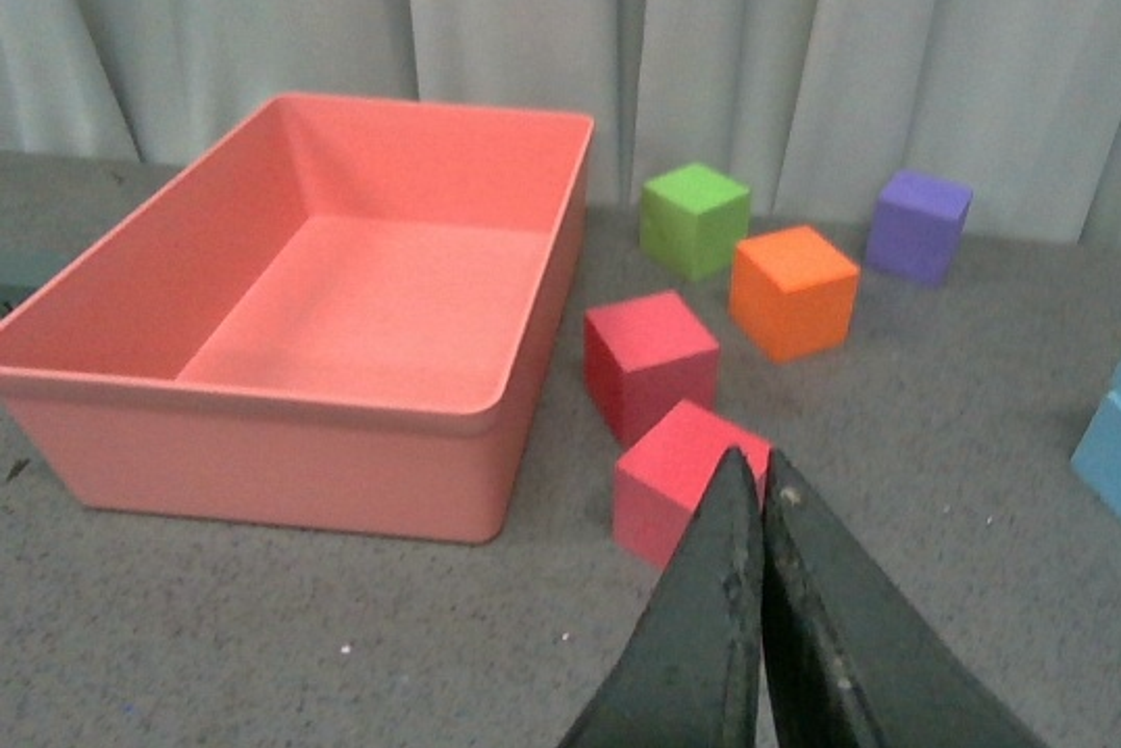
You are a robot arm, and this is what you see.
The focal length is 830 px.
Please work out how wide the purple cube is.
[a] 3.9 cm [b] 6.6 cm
b
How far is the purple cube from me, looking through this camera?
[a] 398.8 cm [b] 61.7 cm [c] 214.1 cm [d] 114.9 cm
b
